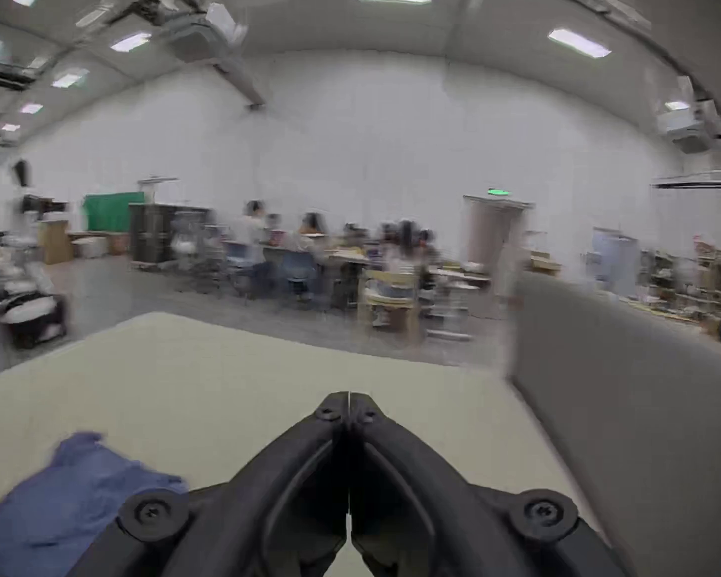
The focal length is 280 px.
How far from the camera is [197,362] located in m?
0.995

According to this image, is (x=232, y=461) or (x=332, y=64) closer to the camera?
(x=232, y=461)

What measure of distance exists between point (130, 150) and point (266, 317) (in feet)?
25.012

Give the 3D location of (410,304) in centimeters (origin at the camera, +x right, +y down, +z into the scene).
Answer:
(52.2, 17.3, 293.8)

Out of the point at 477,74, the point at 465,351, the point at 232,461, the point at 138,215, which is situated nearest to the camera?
the point at 232,461

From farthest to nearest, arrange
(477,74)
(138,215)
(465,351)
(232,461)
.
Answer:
(477,74)
(138,215)
(465,351)
(232,461)

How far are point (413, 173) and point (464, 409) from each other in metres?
5.417

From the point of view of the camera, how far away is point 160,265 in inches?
190.66

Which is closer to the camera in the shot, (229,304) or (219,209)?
(229,304)

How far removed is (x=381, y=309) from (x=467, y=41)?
5.671m

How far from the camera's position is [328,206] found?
5774mm

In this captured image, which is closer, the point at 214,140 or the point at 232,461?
the point at 232,461

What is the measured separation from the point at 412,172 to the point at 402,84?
2092mm

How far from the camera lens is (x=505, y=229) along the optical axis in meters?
5.868

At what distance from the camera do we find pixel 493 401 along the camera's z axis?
38.89 inches

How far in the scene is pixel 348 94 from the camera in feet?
17.244

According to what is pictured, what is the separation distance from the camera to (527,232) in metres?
5.499

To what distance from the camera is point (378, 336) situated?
298.0 centimetres

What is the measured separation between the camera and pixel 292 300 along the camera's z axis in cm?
388.4

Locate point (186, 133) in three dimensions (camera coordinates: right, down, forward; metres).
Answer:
(-4.427, -3.948, 5.642)

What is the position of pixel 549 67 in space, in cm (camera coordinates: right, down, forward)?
(424.0, -477.4, 403.5)

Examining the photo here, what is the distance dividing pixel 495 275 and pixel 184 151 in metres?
8.245

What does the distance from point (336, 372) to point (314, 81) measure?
6.541 metres
